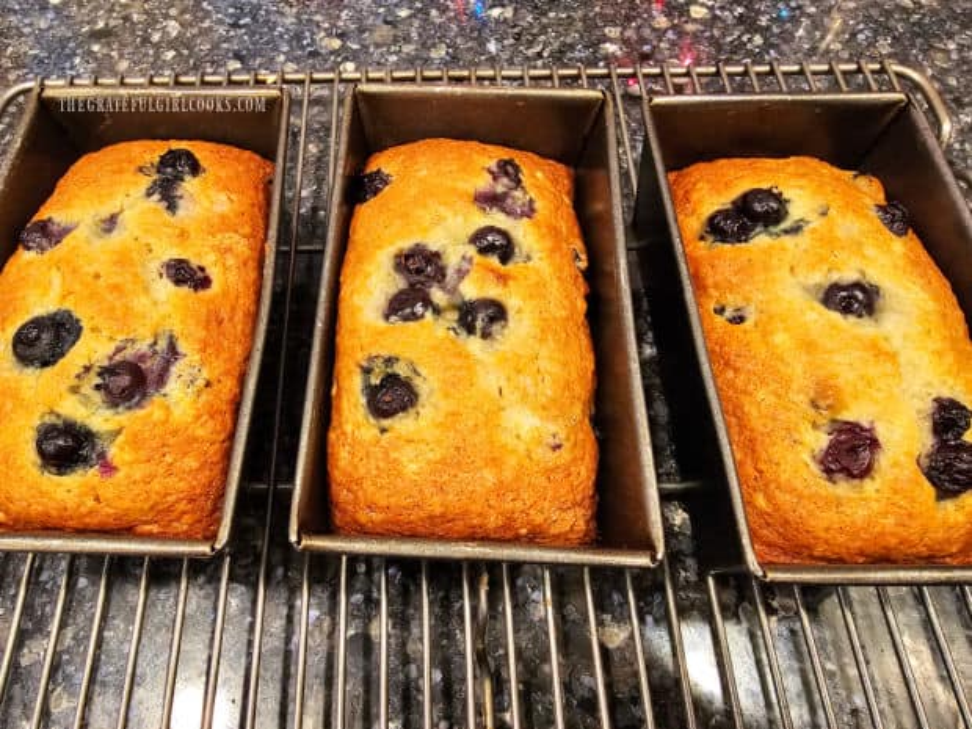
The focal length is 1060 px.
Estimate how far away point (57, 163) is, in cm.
30.6
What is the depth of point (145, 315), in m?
0.270
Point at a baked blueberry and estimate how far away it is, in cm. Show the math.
Location: (46, 337)
Edges: (14, 356), (79, 320)
Apparent size = sqrt((79 - 14)^2 + (356 - 320)^2) = 74 px
True size: about 1.8 cm
Distance = focal length * true size / apparent size = 1060 * 1.8 / 74 = 25.8 cm
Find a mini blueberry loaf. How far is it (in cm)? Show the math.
Location: (463, 350)
Edges: (460, 143), (466, 538)
Apparent size = sqrt((466 - 460)^2 + (538 - 143)^2) = 395 px
True size: about 10.0 cm
Distance = focal length * true size / apparent size = 1060 * 10.0 / 395 = 26.8 cm
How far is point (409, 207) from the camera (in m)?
0.288
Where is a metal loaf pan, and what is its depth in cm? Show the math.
Location: (605, 315)
Edges: (478, 90), (530, 560)
Apparent size = sqrt((530 - 478)^2 + (560 - 90)^2) = 473 px
True size: about 12.7 cm
Distance = focal length * true size / apparent size = 1060 * 12.7 / 473 = 28.5 cm
